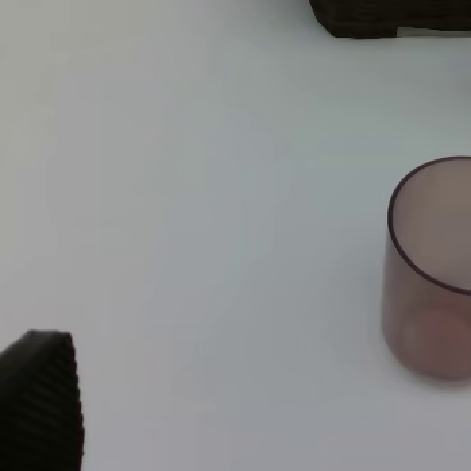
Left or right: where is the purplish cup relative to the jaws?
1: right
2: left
1
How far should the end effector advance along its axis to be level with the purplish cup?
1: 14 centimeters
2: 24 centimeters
2
